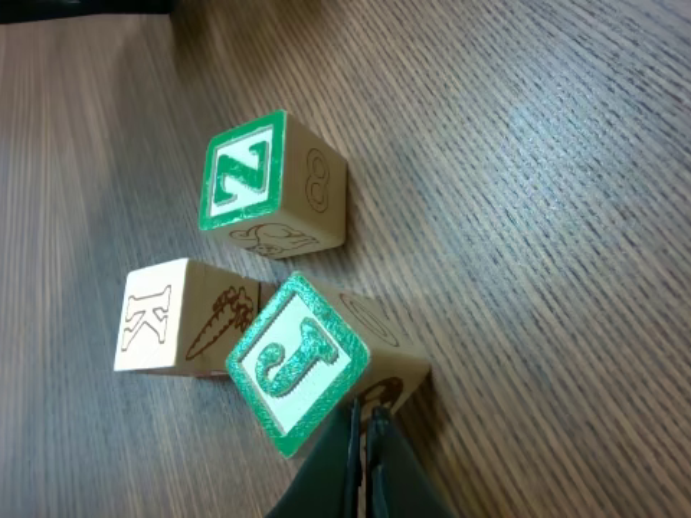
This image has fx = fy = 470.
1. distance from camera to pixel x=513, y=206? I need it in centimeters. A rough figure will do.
Its depth is about 11 centimeters.
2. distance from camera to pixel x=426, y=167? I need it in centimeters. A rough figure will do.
Its depth is about 13 centimeters.
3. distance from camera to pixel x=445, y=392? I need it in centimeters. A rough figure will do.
Its depth is about 11 centimeters.
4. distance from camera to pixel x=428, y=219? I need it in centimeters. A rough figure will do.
Its depth is about 13 centimeters.
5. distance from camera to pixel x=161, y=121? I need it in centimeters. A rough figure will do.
Its depth is about 22 centimeters.
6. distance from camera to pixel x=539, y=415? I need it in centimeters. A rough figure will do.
Its depth is about 10 centimeters.
